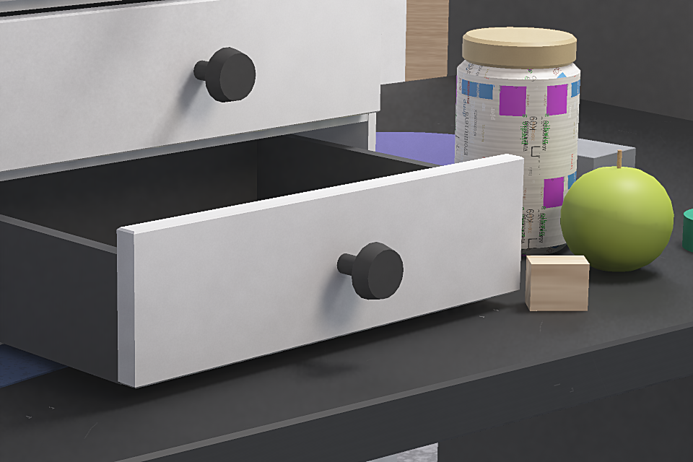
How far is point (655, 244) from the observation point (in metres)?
1.215

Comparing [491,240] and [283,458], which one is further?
[491,240]

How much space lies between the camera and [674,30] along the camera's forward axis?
1.702m

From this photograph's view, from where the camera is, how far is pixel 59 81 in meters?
1.058

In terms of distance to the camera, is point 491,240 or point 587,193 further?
point 587,193

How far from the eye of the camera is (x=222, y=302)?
1.013 metres

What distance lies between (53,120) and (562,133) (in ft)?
1.068

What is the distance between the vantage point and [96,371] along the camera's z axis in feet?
3.303

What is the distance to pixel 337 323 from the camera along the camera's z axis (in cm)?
106.9

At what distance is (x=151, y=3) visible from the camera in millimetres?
1097

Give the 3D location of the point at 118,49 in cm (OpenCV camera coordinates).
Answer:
(-11.1, -8.8, 107.9)

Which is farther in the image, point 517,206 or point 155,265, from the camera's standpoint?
point 517,206

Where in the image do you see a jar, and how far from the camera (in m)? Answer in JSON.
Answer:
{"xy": [522, 118], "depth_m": 1.241}

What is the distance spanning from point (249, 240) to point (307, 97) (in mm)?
176

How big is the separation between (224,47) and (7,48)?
13.5 centimetres

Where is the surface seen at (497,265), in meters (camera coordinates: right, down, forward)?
(0.078, 0.018, 1.145)

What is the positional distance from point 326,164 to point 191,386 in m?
0.254

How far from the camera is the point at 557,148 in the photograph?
1.252m
